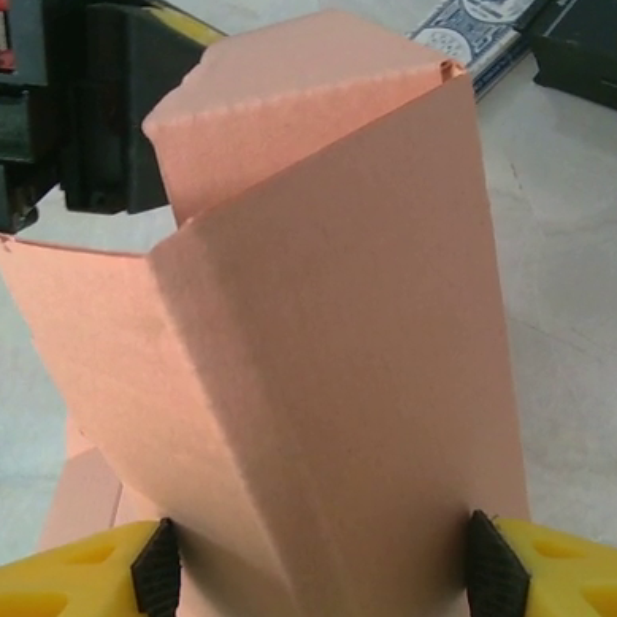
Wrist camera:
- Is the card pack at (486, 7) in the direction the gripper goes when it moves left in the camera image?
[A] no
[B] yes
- [A]
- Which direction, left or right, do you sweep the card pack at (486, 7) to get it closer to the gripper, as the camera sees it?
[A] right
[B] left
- [B]
